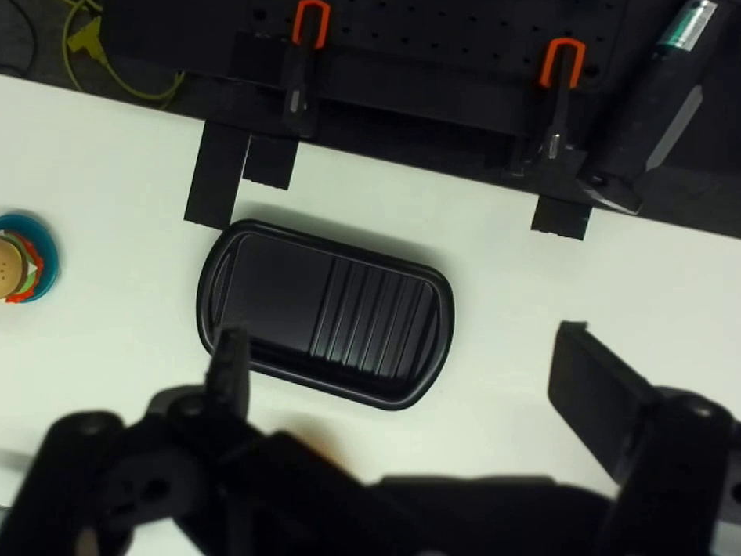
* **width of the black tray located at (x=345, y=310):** 15 cm
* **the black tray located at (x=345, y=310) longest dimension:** 26 cm
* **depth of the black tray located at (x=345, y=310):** 60 cm
